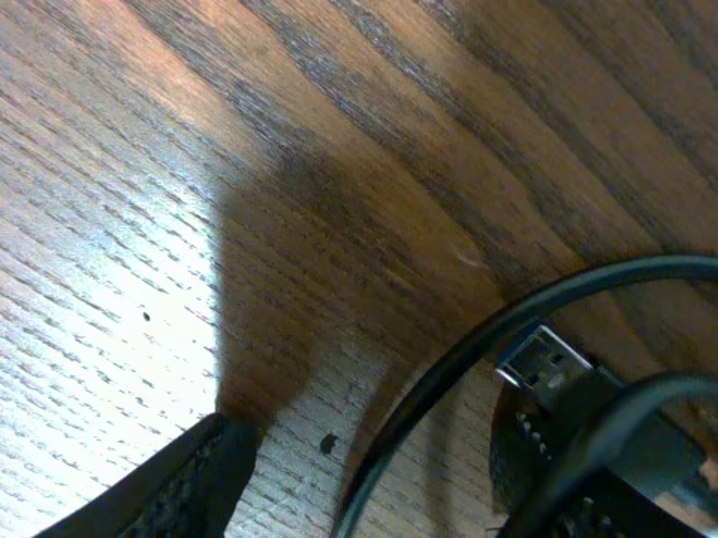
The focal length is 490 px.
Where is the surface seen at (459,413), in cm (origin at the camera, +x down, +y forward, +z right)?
(2.9, 9.5, 2.0)

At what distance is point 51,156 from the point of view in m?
0.08

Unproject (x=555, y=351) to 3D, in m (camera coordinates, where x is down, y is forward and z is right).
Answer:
(0.016, 0.090, 0.037)

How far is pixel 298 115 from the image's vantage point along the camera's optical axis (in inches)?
3.12

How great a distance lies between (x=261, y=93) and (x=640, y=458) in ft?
0.32

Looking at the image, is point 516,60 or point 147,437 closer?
point 516,60

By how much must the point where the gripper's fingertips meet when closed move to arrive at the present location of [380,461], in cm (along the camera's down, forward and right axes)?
(0.4, 0.1, 0.3)

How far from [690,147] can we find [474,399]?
0.06 m

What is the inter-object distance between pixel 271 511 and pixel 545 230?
7.9 cm

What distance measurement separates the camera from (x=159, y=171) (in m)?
0.08

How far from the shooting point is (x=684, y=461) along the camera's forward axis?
0.10 metres

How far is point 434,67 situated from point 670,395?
0.08m

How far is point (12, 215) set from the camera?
8.4 centimetres

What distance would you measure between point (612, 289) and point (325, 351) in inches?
2.13

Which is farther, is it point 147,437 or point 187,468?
point 147,437

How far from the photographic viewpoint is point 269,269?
0.284 ft

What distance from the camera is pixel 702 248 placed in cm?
8.6

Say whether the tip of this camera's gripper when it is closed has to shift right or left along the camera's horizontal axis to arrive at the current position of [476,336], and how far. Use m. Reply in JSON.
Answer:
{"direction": "right", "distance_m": 0.020}

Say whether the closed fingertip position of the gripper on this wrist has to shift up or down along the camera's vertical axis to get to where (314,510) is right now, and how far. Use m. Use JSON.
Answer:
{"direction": "down", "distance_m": 0.017}

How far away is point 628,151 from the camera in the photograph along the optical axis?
0.265ft

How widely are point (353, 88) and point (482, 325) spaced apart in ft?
0.15

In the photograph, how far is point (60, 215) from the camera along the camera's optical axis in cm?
8.4

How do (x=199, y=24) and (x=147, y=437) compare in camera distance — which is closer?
(x=199, y=24)

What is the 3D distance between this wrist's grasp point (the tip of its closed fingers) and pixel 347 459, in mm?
7

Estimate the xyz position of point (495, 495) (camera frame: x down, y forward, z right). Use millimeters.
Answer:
(39, 82, 23)
